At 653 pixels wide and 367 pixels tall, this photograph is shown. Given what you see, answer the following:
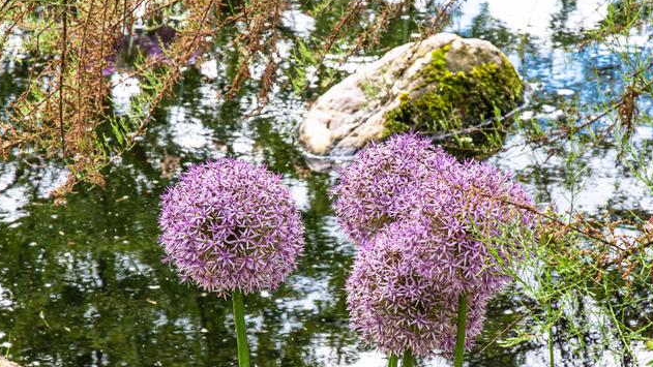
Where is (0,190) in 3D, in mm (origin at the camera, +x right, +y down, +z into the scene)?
(-2446, 54, 7471)

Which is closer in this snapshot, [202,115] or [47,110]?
[47,110]

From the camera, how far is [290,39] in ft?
32.5

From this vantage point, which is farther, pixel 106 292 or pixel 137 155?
pixel 137 155

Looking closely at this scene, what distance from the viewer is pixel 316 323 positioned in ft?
18.9

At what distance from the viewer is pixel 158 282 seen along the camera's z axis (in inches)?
246

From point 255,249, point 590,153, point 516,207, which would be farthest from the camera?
point 590,153

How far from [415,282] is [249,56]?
3.50 feet

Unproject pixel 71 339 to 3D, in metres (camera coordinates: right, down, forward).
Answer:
(-1.44, 0.89, 5.63)

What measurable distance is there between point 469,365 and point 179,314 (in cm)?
176

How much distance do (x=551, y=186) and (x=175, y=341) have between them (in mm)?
3062

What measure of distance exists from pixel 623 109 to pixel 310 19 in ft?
26.1

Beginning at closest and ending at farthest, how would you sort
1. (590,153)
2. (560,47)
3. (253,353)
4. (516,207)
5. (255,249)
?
(516,207)
(255,249)
(253,353)
(590,153)
(560,47)

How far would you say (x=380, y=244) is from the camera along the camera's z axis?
2827 millimetres

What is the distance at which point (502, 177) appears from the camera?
2.85 metres

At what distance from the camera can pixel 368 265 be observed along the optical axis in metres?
2.86

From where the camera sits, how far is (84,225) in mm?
6942

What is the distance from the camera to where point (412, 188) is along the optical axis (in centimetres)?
296

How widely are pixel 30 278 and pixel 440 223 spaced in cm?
423

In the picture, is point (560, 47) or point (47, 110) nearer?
point (47, 110)

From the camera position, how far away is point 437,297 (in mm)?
2805

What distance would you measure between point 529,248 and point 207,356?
124 inches

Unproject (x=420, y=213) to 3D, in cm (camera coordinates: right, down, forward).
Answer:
(26, 8, 272)
